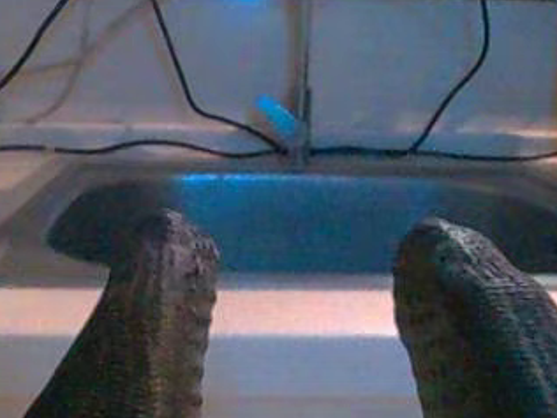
The spot at 122,371 lies at roughly 68 mm from the camera.
In camera coordinates, the spot at 133,394 has a depth of 66 mm.
Comparing how far the spot at 25,265 and the spot at 432,120 are from the camera, the farther is the spot at 432,120.
The camera is separated from the spot at 131,201 by 722 mm.
Between the spot at 325,131 and the spot at 2,224, the one lying at greater depth is the spot at 325,131.
